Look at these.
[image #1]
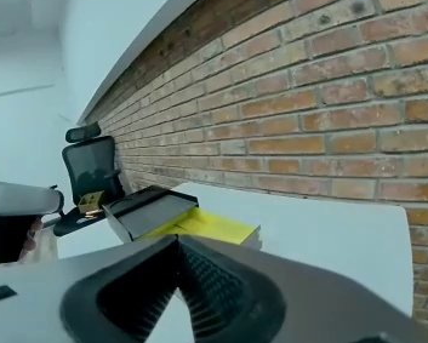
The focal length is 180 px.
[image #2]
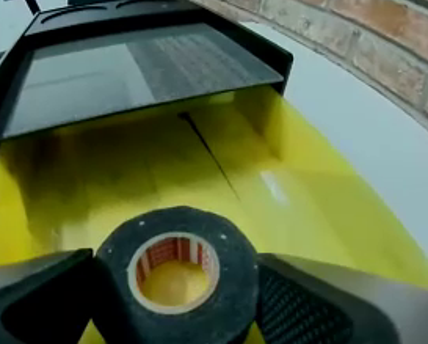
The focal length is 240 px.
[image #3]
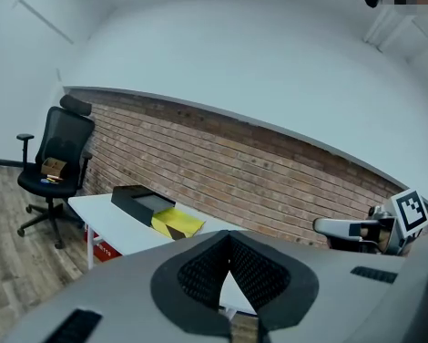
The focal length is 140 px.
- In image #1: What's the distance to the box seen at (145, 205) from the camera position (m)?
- approximately 0.529 metres
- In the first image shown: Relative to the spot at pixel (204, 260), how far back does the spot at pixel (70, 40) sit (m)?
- approximately 1.205 metres
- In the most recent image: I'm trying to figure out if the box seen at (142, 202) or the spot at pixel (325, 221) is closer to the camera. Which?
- the spot at pixel (325, 221)
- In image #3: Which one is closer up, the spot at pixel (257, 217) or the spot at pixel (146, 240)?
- the spot at pixel (146, 240)
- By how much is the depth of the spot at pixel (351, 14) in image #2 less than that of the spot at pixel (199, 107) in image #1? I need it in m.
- 0.396 metres
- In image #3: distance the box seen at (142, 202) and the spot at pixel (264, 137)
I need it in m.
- approximately 0.812 metres
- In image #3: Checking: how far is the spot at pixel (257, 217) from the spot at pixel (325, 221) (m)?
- approximately 0.731 metres
